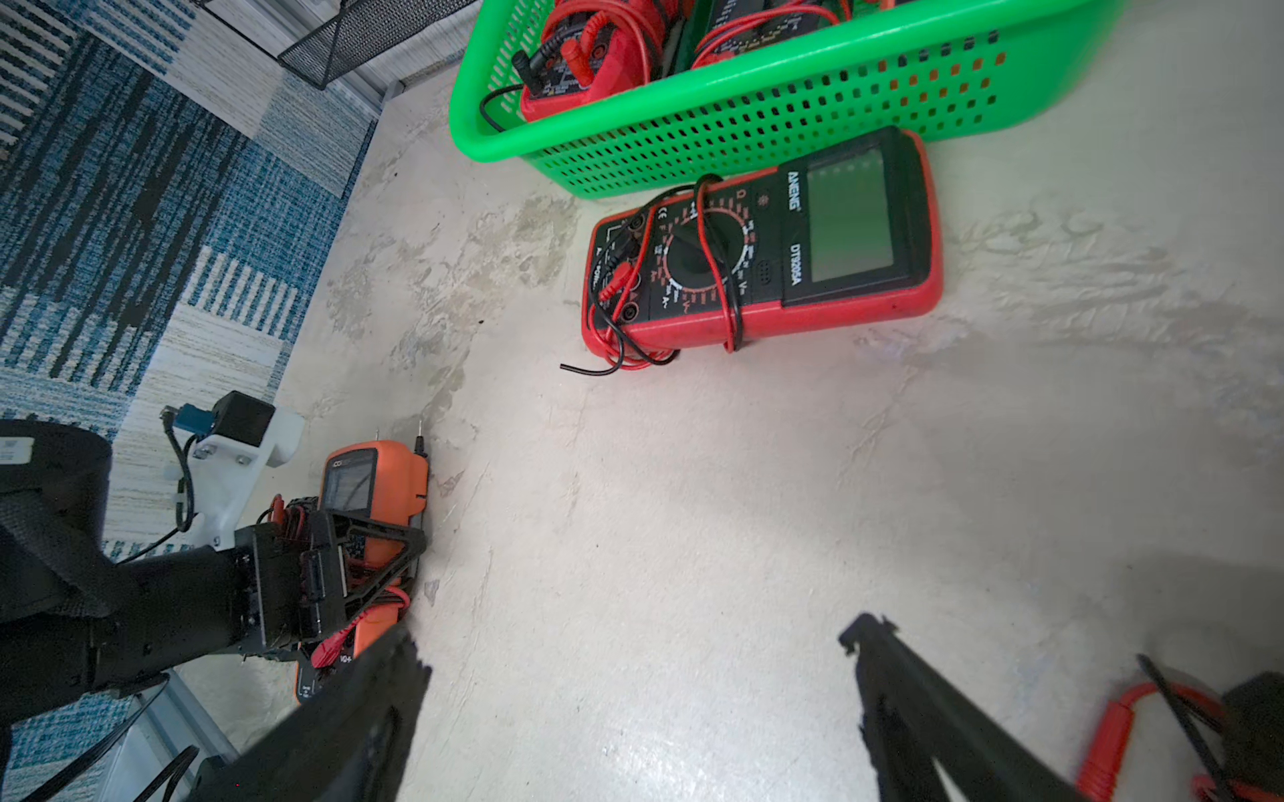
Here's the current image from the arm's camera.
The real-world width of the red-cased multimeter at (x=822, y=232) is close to 8.6 cm.
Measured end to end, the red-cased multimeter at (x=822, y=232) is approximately 18.1 cm.
